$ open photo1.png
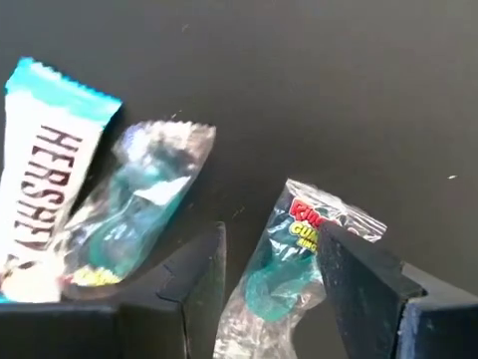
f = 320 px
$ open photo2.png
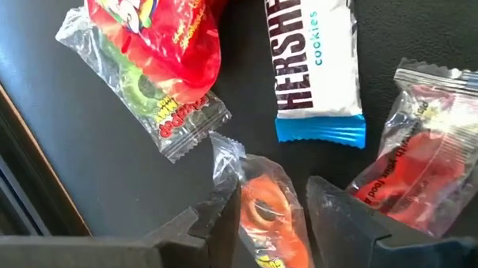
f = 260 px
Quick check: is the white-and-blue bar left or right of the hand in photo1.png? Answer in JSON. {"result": "left"}
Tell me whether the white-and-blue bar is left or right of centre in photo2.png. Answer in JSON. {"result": "right"}
